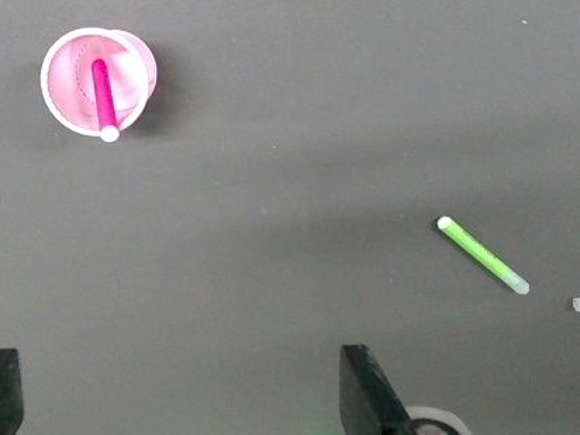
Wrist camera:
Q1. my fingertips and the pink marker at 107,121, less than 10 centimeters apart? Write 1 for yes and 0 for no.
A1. 0

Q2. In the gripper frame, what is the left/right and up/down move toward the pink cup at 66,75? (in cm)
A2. 12.9 to the left, 12.5 up

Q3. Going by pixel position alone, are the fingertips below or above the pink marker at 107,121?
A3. below

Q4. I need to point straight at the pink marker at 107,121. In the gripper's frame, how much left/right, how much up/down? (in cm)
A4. 8.1 to the left, 8.2 up

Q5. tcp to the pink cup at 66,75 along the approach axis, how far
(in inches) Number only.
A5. 13.9

